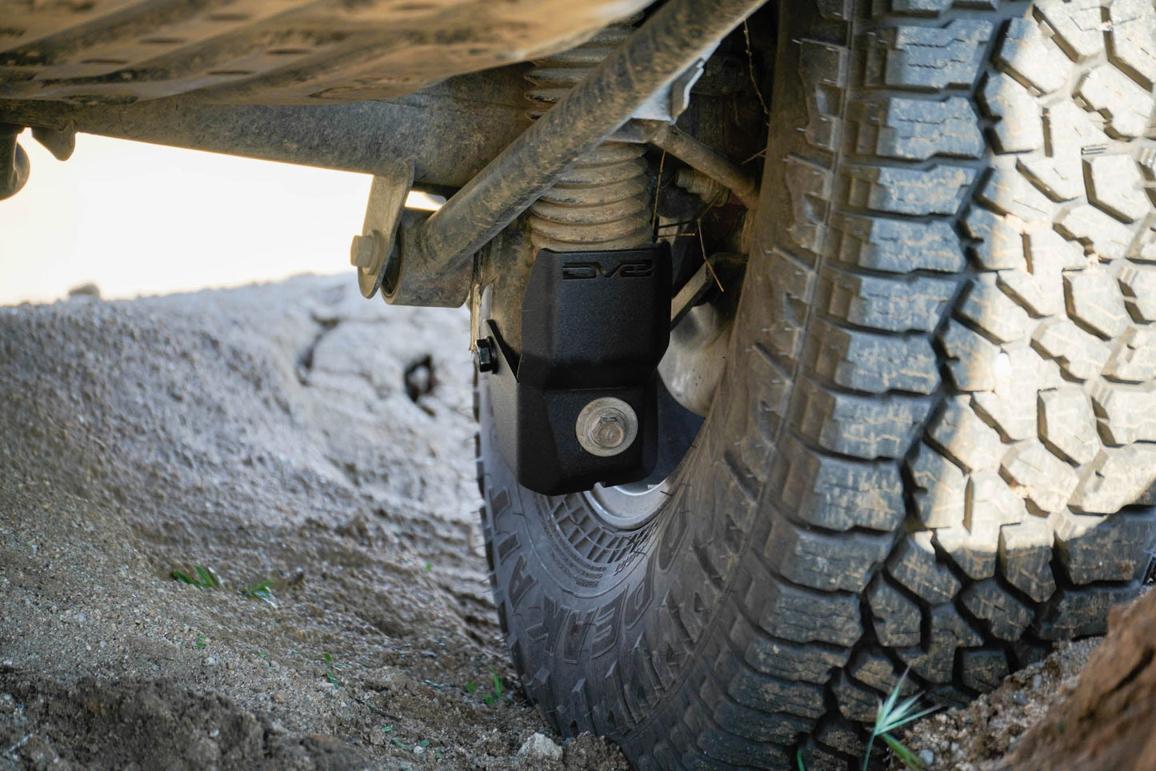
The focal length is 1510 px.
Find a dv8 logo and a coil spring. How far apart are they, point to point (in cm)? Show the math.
Dv8 logo: pixel (608, 269), depth ≈ 97.5 cm
Coil spring: pixel (598, 173), depth ≈ 95.0 cm
Gap in the image plane ≈ 5.9 cm
Depth gap = 97.5 − 95.0 = 2.5 cm
Total distance = √(gap in the image plane² + depth gap²) = √(5.9² + 2.5²) = 6.4 cm
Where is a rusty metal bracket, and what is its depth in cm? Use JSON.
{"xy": [382, 229], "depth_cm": 99.6}
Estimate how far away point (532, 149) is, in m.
0.839
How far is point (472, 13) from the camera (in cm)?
69.4
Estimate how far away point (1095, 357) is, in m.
0.830
